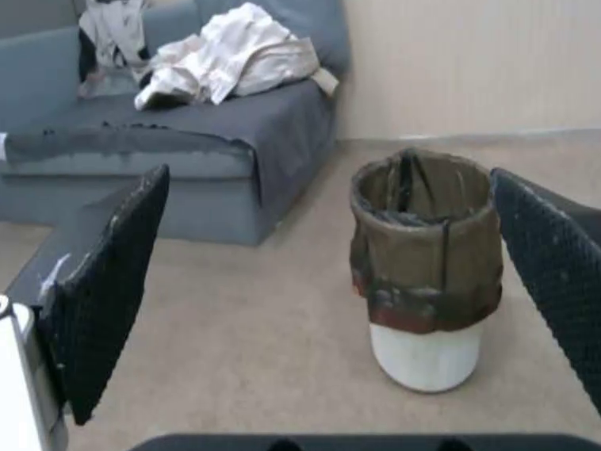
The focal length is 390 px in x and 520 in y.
Question: The can seen at (426, 269) is how far from the camera in centimeters?
Answer: ~58.4 cm

Question: Before I do anything, I need to know how wide the can seen at (426, 269) is. I need it in centimeters.
Answer: ~24.2 cm

